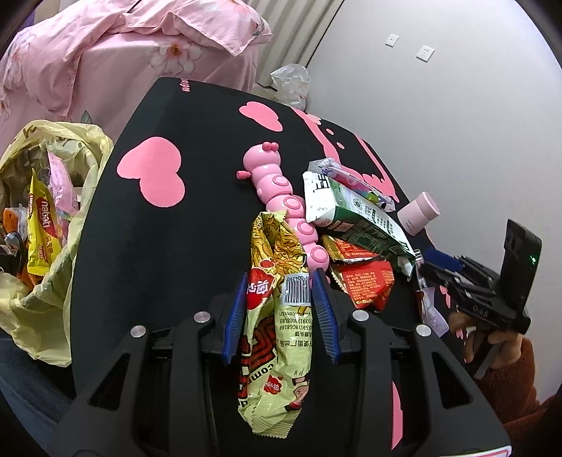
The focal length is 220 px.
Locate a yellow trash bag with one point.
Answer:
[52,292]

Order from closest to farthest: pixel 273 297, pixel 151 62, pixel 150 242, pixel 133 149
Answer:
1. pixel 273 297
2. pixel 150 242
3. pixel 133 149
4. pixel 151 62

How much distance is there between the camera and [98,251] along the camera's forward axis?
0.341ft

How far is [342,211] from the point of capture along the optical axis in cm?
18.3

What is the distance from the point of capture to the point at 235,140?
241 mm

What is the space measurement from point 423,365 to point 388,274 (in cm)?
14.5

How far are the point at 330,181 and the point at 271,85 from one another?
2146mm

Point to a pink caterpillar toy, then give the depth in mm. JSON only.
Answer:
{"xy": [281, 197], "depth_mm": 181}

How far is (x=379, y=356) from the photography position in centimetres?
5.4

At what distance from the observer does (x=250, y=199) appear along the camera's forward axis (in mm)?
195

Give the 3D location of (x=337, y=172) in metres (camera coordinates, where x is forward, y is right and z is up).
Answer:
(0.220, 0.063, 0.056)

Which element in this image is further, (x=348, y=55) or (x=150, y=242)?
(x=348, y=55)

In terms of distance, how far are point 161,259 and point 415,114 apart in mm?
1032

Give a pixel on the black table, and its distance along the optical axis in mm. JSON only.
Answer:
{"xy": [147, 246], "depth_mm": 125}

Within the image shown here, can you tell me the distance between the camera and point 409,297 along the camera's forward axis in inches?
8.90

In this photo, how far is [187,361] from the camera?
0.172 ft

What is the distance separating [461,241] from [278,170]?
715 millimetres

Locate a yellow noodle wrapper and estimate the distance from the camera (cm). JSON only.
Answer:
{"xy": [277, 316], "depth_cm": 9.8}

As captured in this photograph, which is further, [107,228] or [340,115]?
[340,115]

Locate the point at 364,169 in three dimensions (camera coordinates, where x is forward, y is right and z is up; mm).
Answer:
(385, 166, 107)

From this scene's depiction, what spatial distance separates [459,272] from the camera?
8.03 inches
